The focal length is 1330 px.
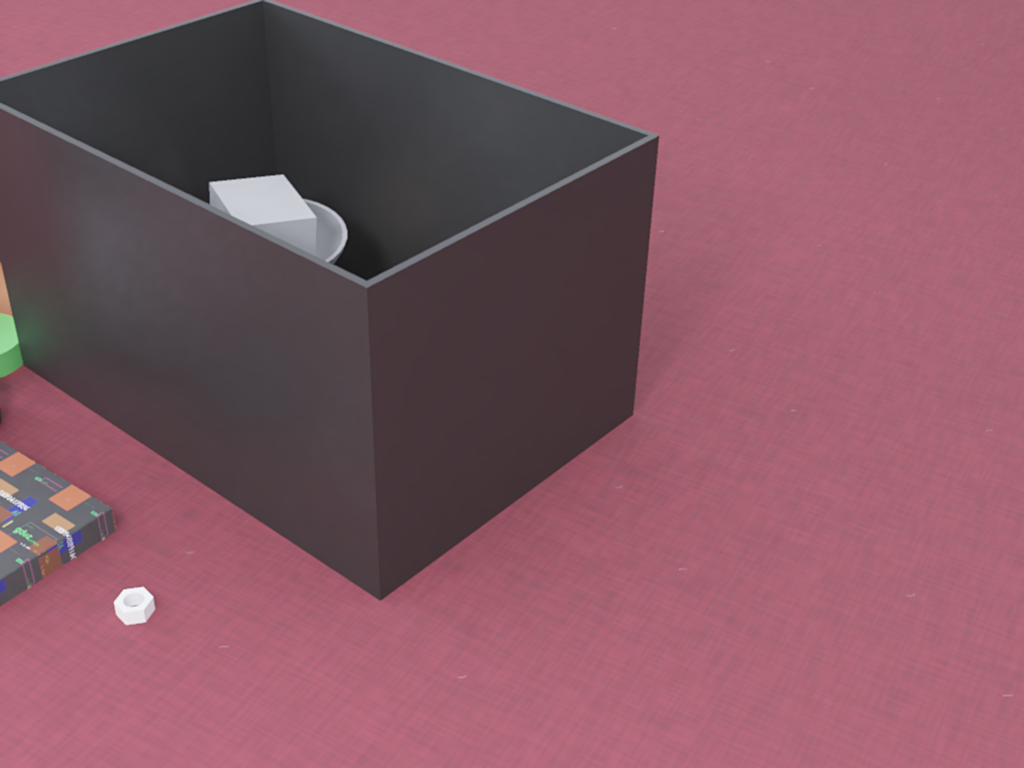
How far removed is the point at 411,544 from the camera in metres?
0.811

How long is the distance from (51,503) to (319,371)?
225mm

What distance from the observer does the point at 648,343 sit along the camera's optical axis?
1.054 meters

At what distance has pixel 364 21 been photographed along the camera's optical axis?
1.643 meters

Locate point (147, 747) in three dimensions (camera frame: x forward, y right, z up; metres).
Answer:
(0.713, -0.195, -0.194)

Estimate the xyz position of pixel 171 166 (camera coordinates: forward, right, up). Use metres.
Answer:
(1.036, -0.265, 0.169)

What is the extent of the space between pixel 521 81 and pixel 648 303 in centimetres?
48.8

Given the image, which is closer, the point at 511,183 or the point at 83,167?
the point at 83,167

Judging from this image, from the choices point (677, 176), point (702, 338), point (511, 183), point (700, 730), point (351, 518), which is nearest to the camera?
point (700, 730)

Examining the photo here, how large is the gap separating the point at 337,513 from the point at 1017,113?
3.281 ft

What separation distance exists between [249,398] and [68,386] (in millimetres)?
231

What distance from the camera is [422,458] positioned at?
0.784 m

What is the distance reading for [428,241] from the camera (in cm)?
103.5

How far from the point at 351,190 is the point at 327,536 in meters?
0.355

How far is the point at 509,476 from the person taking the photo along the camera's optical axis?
87.0cm

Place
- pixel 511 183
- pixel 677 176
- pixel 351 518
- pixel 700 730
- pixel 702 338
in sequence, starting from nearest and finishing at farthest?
pixel 700 730
pixel 351 518
pixel 511 183
pixel 702 338
pixel 677 176

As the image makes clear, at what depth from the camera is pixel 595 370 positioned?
0.904 metres

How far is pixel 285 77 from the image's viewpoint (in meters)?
1.064

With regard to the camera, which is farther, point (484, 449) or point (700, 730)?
point (484, 449)

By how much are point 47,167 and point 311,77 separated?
10.17 inches

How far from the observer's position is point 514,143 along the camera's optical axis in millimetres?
929

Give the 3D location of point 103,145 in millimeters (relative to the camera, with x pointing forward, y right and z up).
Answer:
(980, -300, 175)

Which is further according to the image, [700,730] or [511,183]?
[511,183]
